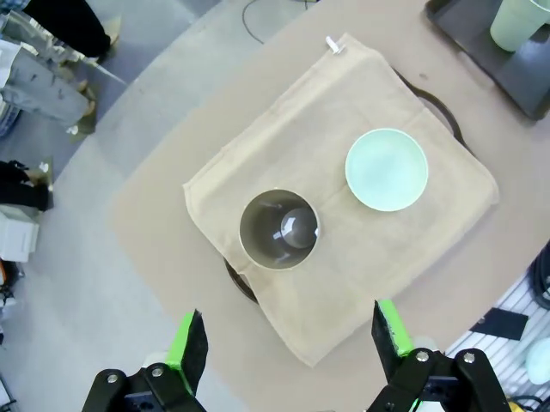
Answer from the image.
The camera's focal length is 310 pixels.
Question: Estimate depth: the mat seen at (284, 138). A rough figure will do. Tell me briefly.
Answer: I'd estimate 0.48 metres.

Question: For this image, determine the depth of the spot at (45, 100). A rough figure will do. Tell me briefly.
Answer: Depth: 1.25 metres.

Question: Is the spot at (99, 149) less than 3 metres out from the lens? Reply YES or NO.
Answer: YES

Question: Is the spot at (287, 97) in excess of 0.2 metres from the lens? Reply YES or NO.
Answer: YES

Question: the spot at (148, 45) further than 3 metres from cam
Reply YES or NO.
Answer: NO

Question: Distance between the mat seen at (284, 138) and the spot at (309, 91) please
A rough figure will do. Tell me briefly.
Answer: ~0.09 metres

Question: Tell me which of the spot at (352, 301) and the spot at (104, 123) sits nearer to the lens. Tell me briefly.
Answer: That would be the spot at (352, 301).

